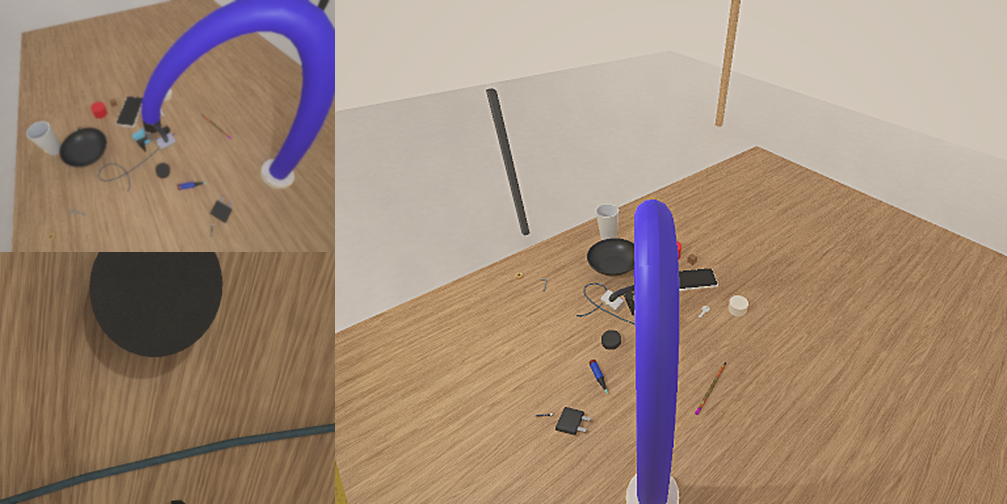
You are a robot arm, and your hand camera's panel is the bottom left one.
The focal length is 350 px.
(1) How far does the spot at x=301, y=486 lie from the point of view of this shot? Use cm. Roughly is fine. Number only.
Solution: 17
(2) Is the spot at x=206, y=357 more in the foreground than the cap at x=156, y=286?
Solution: no
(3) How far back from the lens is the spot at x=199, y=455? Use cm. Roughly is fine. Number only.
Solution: 16
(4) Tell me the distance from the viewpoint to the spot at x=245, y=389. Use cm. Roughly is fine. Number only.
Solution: 15
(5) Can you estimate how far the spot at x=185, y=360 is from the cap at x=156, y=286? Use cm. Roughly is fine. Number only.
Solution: 4
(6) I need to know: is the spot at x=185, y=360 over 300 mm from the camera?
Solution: no
